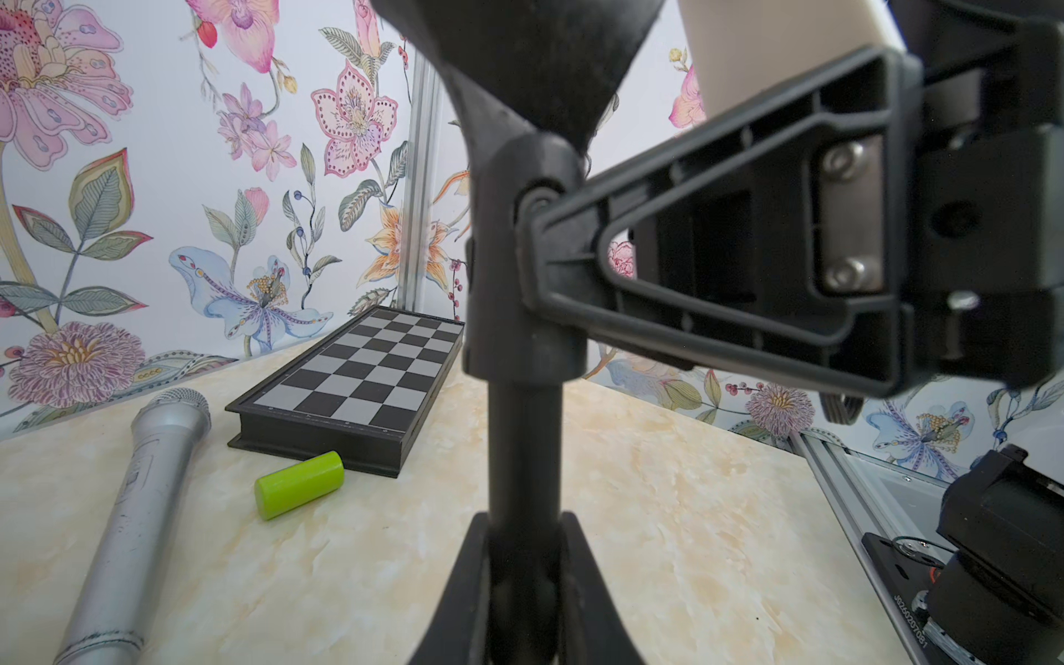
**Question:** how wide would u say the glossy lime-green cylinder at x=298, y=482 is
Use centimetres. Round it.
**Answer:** 3

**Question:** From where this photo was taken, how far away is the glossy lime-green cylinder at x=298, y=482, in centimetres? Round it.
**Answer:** 29

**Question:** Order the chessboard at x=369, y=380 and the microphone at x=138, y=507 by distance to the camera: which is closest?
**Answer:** microphone

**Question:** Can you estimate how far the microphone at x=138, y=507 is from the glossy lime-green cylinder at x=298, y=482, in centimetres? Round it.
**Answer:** 9

